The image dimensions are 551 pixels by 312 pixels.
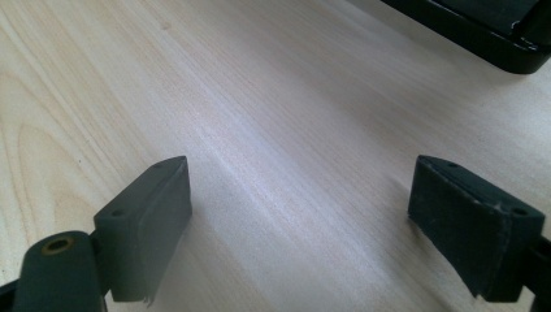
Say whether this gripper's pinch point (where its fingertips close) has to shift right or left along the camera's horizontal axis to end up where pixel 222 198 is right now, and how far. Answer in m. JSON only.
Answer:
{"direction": "left", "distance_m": 0.028}

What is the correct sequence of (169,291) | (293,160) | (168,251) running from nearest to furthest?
(168,251) < (169,291) < (293,160)

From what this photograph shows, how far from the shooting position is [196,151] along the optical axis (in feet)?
0.377

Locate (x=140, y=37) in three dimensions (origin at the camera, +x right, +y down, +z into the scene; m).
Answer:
(-0.071, -0.063, 0.148)

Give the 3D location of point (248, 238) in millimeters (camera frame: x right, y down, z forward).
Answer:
(-9, 29, 98)

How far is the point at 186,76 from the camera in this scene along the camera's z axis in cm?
13.5

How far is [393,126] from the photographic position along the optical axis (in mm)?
120

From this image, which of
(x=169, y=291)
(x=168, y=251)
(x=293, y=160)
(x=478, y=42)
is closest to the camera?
(x=168, y=251)

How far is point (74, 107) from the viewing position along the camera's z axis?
12.6 cm

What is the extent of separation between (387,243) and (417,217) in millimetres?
13

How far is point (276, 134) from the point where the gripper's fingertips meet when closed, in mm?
19

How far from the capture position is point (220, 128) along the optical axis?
0.120m

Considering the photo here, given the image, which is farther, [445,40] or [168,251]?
[445,40]

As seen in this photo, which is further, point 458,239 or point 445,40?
point 445,40

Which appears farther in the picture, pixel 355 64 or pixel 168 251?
pixel 355 64

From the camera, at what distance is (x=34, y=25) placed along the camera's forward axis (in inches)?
6.04

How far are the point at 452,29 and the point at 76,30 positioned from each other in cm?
19.7

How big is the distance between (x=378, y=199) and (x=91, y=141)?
118 mm

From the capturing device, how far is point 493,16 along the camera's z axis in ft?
0.435

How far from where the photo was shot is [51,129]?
4.74 inches

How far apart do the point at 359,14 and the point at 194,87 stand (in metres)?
0.099

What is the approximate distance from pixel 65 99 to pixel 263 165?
98 millimetres

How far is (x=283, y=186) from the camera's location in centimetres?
10.7

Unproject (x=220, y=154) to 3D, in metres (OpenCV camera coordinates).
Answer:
(-0.022, -0.001, 0.114)

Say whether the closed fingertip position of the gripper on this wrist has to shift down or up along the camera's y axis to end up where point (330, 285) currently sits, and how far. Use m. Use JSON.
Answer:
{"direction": "down", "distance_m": 0.035}

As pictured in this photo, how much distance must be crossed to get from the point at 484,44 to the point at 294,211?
12.3 centimetres

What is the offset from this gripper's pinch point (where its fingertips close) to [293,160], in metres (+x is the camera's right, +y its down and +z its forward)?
(-0.002, -0.005, 0.000)
